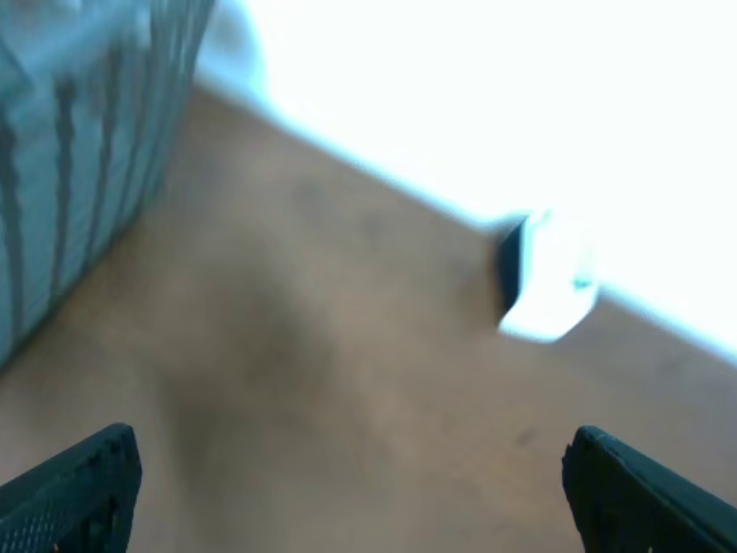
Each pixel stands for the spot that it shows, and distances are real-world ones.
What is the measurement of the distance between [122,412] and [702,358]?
744 millimetres

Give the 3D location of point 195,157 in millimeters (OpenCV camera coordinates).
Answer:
(-184, -127, 524)

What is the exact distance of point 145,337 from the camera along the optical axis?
395mm

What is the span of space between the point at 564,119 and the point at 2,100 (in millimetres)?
506

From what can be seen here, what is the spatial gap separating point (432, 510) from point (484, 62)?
42.5cm

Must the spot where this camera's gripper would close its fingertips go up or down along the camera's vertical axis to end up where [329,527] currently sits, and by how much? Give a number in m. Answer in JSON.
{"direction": "down", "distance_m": 0.156}

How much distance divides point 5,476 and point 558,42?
565 millimetres

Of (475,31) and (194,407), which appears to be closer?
(194,407)

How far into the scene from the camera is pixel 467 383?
511 mm

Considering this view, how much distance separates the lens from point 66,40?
18.2cm

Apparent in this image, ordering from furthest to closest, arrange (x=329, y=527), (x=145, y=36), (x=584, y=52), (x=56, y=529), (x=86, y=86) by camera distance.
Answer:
(x=584, y=52), (x=329, y=527), (x=145, y=36), (x=86, y=86), (x=56, y=529)

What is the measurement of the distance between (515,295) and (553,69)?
0.771 feet

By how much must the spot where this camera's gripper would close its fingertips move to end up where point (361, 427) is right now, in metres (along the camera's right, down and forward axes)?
(-0.002, 0.097, 0.338)

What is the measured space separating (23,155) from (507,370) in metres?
0.48

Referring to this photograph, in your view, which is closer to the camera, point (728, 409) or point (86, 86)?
point (86, 86)

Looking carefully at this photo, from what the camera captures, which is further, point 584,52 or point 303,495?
point 584,52

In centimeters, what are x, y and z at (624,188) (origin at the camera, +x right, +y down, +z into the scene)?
(29.2, -10.1, 57.9)

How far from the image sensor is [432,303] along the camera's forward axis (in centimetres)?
55.2

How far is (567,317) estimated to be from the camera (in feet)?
1.83

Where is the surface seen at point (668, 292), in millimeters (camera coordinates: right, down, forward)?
(405, 22, 685)

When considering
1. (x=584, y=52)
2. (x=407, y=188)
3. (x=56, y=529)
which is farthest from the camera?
(x=407, y=188)

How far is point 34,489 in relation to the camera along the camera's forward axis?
2.60 inches

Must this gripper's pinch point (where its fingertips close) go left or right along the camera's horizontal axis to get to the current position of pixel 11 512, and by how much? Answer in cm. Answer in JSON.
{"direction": "left", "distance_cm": 4.1}

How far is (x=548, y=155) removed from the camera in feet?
1.86

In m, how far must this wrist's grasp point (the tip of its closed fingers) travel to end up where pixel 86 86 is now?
0.20

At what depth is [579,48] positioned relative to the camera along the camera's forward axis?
47.7 centimetres

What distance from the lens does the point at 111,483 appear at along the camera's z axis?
0.09m
